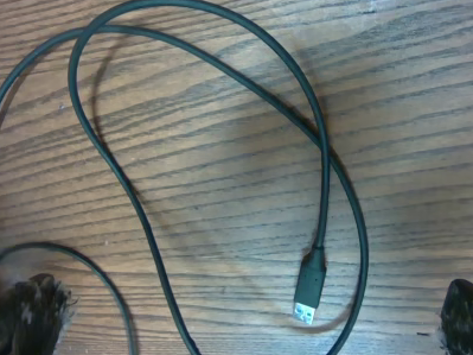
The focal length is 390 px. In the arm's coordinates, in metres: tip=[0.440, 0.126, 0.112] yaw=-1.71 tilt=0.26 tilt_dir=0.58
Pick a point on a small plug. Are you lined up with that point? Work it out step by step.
Small plug: pixel (311, 283)
Where the gripper would land: (297, 171)
Offset right in the image ≈ 0.010 m
Offset up in the image ≈ -0.062 m
Image right, in the arm's axes = (cos(yaw), sin(yaw)) = (cos(-1.71), sin(-1.71)) = (-0.139, -0.990)
Image up, in the arm's axes = (-sin(yaw), cos(yaw)) = (0.990, -0.139)
Move = offset right * image right + offset up * image up = 0.010 * (-0.139, -0.990) + (-0.062) * (0.990, -0.139) = (-0.063, -0.001) m
Target = tip + move = (0.440, 0.126) + (-0.063, -0.001) = (0.377, 0.125) m
Distance to move = sqrt((-0.063)^2 + (-0.001)^2) = 0.063 m
Lined up (within 0.02 m)? 0.063 >= 0.02, so no
